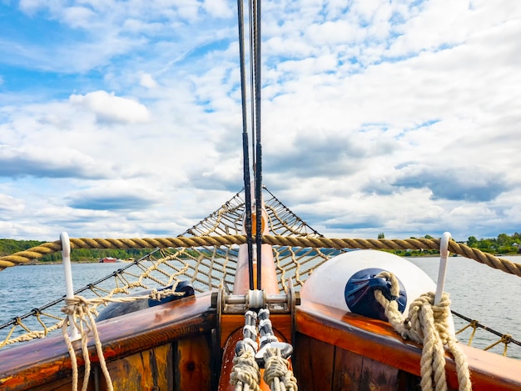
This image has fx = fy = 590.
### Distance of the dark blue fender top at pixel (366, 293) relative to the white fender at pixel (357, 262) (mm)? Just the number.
260

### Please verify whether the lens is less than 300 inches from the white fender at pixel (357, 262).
yes

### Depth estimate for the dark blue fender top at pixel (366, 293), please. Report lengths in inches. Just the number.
99.5

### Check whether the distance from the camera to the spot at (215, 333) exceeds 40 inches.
yes

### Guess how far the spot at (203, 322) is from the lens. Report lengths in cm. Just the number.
252.9

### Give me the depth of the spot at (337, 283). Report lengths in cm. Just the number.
270.0

